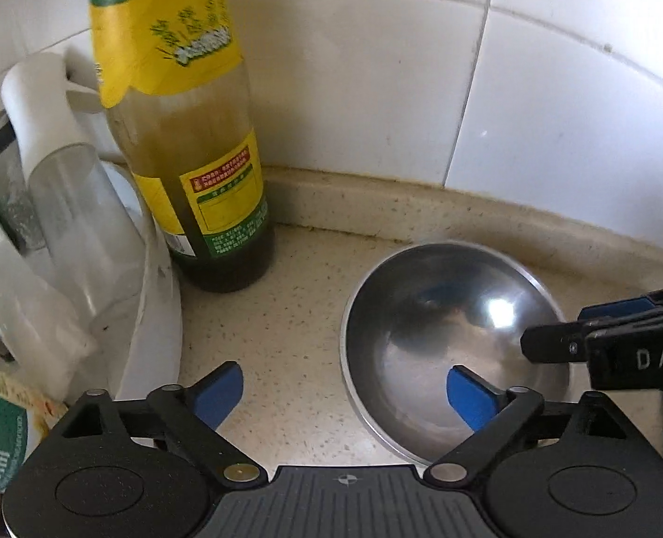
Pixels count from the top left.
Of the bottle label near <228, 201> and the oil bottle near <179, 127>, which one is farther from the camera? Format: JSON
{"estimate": "bottle label"}

